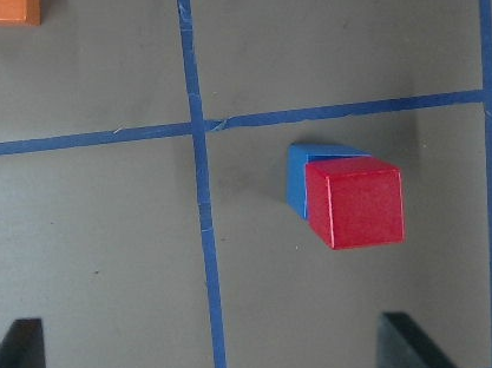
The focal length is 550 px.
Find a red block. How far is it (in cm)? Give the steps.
Position in the image: (354, 191)
Opposite edges: (308, 206), (401, 199)
Size in pixels = √((401 - 308)² + (206 - 199)²) = 93 px
Actual size ≈ 6.1 cm
Depth = focal length · actual size / size in pixels = 550 · 6.1 / 93 = 36.1 cm
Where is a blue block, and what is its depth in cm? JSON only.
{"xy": [301, 153], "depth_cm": 40.5}
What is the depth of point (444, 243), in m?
0.451
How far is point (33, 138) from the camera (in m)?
0.430
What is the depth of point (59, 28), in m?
0.422
